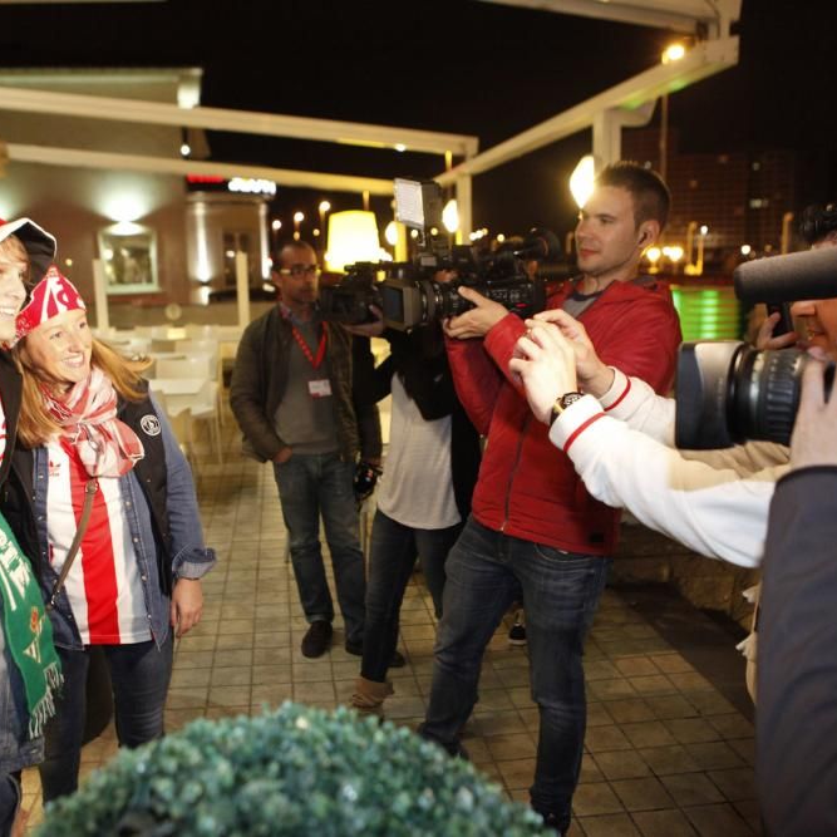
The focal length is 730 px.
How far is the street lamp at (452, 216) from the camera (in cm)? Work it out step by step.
Opposite edges: (452, 199), (452, 234)
Physical size ≈ 26.6 cm
Size in pixels = 234 - 199 = 35 px
Depth = focal length × physical size / size in pixels = 730 × 26.6 / 35 = 554.8 cm
